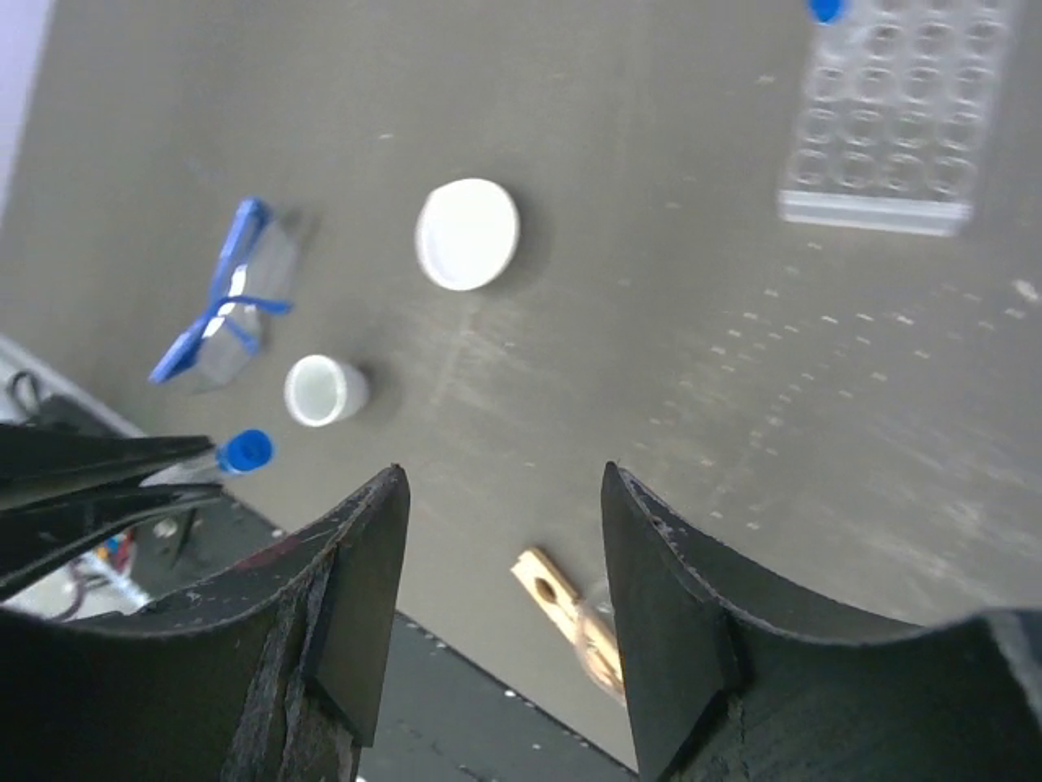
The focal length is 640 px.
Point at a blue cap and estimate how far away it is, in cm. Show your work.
Location: (248, 452)
Edges: (219, 462), (270, 442)
Size in the image = sqrt((270 - 219)^2 + (462 - 442)^2) = 55 px
Actual size: about 1.8 cm
Distance = focal length * actual size / size in the image = 640 * 1.8 / 55 = 20.9 cm
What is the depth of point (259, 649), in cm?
6.2
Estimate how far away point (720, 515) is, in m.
0.340
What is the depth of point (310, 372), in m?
0.409
